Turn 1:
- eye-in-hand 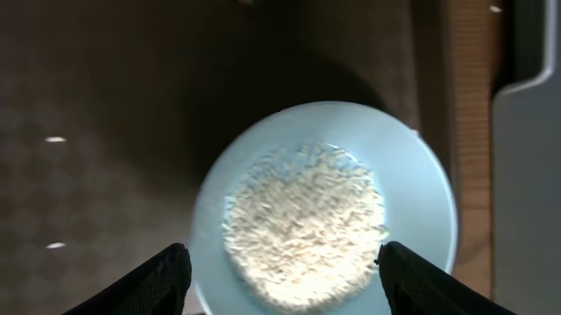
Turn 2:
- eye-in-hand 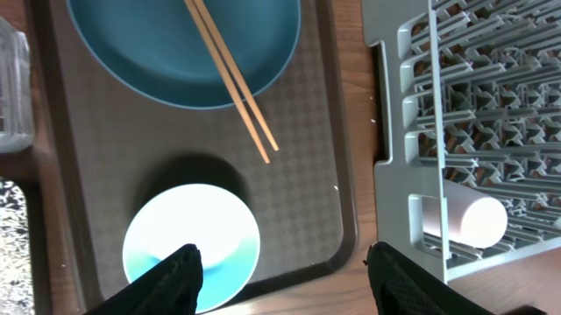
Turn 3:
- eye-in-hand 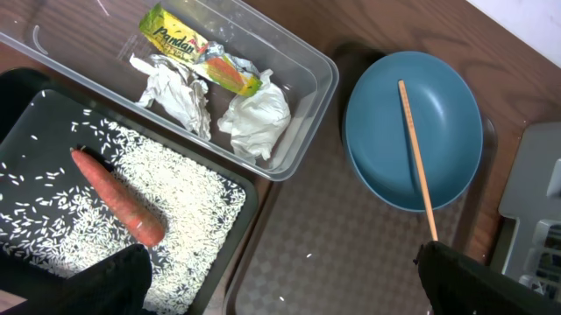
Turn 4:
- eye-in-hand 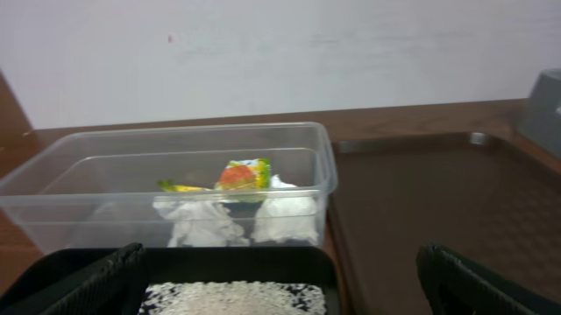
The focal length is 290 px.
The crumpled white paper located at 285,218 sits 17 cm from the gripper's fingertips.
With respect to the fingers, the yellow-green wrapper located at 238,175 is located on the left.
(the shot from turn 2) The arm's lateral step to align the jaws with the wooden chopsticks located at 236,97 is 4 cm left.
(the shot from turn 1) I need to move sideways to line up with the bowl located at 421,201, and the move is 7 cm right.
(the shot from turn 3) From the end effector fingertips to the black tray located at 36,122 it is 33 cm.
